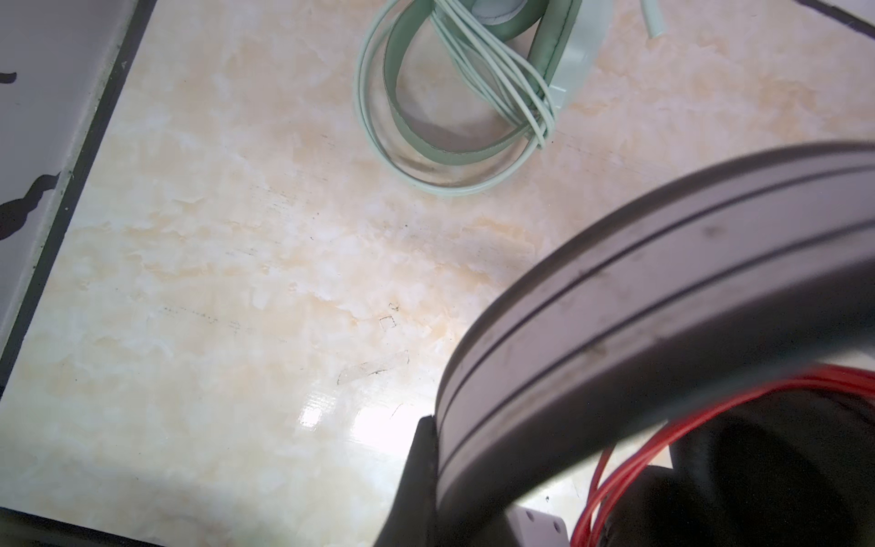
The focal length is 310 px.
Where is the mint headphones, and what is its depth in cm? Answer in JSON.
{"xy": [527, 88], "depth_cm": 24.2}
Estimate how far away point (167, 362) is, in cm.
27.1
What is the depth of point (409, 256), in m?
0.298
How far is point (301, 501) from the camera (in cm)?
27.9
